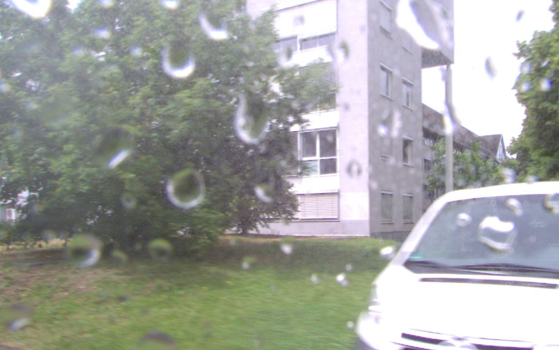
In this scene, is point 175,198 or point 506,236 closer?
point 506,236

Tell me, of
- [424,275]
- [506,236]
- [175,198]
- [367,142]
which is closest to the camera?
[424,275]

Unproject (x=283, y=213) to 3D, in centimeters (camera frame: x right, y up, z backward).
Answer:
(20, -164, -2014)

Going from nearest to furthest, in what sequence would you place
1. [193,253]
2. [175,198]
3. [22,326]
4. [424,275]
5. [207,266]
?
[424,275], [22,326], [207,266], [193,253], [175,198]

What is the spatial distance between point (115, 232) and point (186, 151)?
102 inches

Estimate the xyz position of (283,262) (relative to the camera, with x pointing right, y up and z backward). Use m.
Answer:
(0.11, -1.91, -10.33)

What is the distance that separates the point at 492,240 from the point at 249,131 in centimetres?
667

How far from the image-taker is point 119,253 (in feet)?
37.6

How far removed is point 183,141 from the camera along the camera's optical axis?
34.8 ft

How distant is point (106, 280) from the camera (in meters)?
8.39

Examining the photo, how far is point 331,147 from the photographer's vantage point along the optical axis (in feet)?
86.6

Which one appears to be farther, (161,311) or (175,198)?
(175,198)

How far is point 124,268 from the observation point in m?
9.23

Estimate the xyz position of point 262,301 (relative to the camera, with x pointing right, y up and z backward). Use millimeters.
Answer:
(-276, -1958, -7236)

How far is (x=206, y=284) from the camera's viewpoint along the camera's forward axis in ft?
26.9

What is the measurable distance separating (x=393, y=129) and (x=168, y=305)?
18549 mm

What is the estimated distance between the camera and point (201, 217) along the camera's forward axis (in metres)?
9.74

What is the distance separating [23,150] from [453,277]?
340 inches

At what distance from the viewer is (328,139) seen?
85.7 ft

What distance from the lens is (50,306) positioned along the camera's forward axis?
282 inches

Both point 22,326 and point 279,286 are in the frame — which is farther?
point 279,286

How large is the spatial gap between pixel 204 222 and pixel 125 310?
2816 mm

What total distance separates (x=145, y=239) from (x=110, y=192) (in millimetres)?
2800
